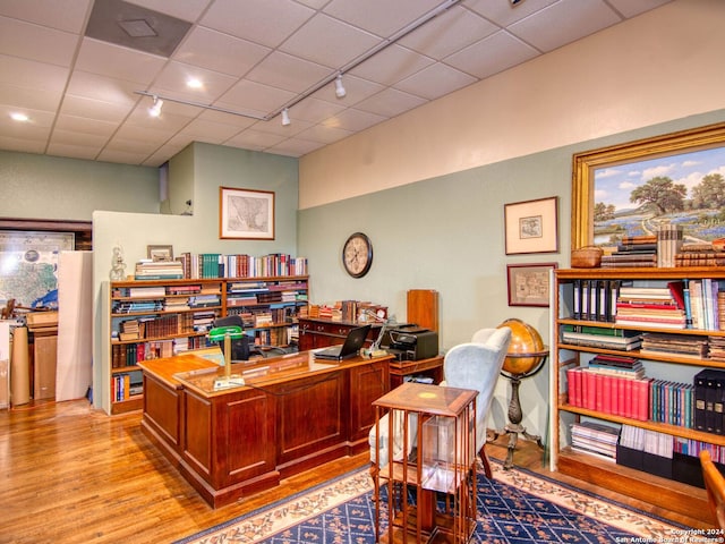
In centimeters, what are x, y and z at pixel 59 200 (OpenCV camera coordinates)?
(-450, -107, 633)

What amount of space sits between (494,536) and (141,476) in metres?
2.65

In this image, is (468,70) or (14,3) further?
(468,70)

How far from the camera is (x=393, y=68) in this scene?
378 cm

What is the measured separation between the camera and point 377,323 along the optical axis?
4723mm

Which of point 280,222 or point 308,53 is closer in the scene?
point 308,53

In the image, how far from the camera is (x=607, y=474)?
298cm

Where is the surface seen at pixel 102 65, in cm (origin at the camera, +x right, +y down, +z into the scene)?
(-222, -176, 363)

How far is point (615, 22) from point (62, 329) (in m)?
6.56

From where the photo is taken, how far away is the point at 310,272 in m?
6.47

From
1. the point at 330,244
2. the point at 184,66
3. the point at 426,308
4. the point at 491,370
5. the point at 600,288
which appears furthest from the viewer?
the point at 330,244

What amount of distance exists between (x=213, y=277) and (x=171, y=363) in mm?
1852

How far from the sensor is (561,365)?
3.33 m

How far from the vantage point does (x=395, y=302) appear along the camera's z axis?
5008 mm

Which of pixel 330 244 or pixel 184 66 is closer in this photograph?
pixel 184 66

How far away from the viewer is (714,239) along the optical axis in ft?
8.93

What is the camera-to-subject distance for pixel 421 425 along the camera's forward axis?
2164mm

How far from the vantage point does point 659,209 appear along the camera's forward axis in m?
2.98

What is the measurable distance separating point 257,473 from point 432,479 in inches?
56.3

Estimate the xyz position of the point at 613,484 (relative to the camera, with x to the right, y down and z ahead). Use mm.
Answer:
(1740, 1473, 2955)

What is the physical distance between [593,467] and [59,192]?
7.45 meters

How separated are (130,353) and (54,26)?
347 cm

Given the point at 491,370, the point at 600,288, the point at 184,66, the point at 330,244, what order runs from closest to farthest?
1. the point at 491,370
2. the point at 600,288
3. the point at 184,66
4. the point at 330,244
